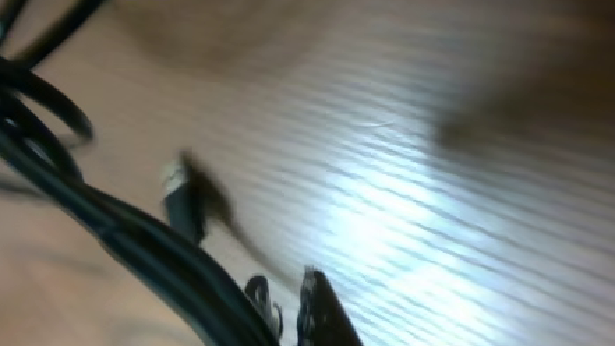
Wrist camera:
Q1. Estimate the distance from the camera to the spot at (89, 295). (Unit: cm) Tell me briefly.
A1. I'd say 23.2 centimetres.

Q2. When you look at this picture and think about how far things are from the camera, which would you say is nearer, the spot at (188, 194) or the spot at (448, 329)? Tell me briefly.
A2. Should be the spot at (448, 329).

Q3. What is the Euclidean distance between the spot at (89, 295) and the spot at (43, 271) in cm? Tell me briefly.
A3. roughly 4.1 centimetres

